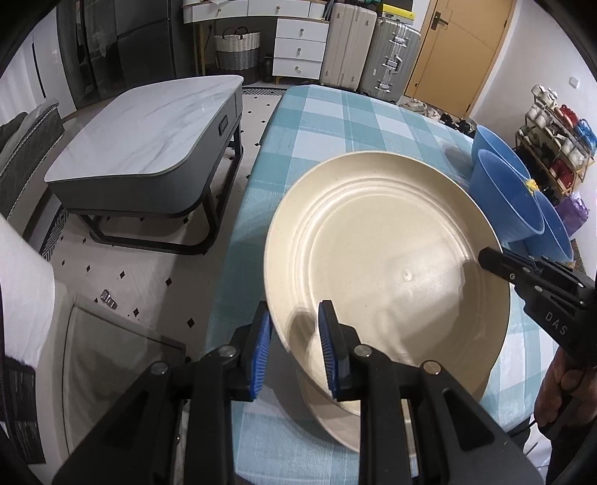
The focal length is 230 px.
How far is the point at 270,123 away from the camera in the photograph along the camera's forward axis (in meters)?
0.335

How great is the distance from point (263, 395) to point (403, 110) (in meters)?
0.614

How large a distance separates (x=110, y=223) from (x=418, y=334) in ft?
3.189

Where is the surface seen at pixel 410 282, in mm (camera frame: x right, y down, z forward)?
(80, 28, 148)

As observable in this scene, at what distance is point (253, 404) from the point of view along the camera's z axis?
141 millimetres

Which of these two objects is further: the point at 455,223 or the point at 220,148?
the point at 220,148

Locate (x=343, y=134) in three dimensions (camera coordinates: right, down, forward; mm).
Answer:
(73, -176, 339)

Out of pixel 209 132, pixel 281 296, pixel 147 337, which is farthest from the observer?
pixel 209 132

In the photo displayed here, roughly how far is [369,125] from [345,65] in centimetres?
134.4

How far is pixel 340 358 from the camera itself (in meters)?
0.071

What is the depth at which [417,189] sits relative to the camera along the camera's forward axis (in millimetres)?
174

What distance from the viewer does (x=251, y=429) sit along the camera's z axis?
0.128 meters

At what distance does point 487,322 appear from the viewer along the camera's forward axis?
0.125 metres

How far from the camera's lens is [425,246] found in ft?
0.527

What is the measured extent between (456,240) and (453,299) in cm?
5.3

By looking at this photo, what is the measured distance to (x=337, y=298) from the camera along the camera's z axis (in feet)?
0.448

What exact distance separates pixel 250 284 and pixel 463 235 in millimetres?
193

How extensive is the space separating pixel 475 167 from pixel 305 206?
0.958 ft

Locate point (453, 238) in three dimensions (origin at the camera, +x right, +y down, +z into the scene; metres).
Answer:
(0.133, -0.004, 0.164)

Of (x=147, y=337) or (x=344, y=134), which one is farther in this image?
(x=344, y=134)

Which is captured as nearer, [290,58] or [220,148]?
[220,148]

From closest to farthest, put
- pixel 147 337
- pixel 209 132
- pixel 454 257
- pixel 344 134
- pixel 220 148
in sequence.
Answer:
1. pixel 454 257
2. pixel 147 337
3. pixel 344 134
4. pixel 209 132
5. pixel 220 148

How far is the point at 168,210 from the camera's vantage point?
0.471m
